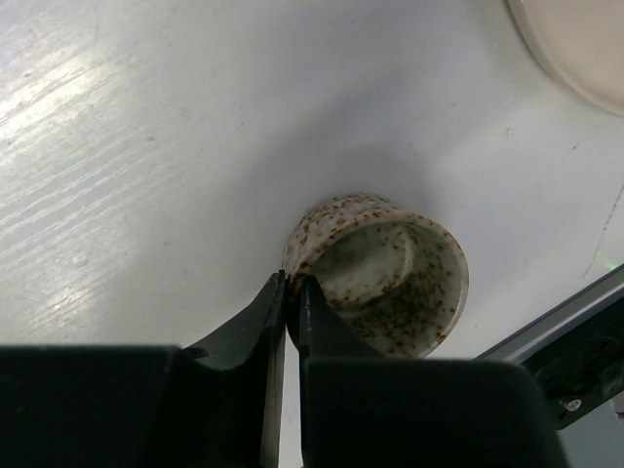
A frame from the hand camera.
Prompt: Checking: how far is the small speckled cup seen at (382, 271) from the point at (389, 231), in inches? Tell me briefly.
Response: Around 0.8 inches.

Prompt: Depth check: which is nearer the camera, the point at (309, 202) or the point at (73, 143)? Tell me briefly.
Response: The point at (73, 143), by the look of it.

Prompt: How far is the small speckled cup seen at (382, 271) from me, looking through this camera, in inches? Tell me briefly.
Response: 6.9 inches.

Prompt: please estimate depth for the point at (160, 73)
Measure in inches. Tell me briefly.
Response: Maybe 5.2 inches.

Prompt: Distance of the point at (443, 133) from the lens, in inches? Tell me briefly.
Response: About 6.6 inches.

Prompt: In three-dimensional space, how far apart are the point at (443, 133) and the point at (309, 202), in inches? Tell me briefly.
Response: Just about 2.6 inches.

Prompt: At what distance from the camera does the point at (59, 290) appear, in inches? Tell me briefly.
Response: It's roughly 6.0 inches from the lens.

